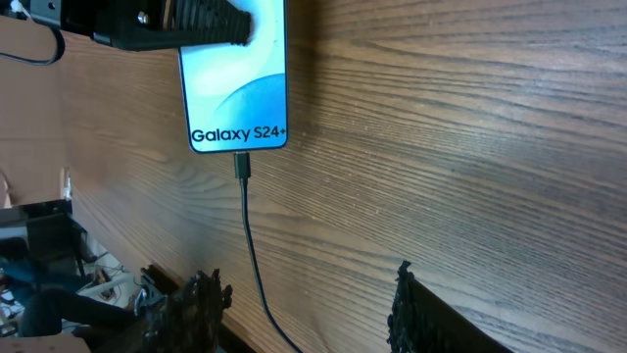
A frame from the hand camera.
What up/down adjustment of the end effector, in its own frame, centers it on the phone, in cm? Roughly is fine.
Offset is 4 cm up.
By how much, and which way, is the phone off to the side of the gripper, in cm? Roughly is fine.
Probably 6 cm left.
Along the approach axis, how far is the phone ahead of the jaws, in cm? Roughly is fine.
Estimated 17 cm.
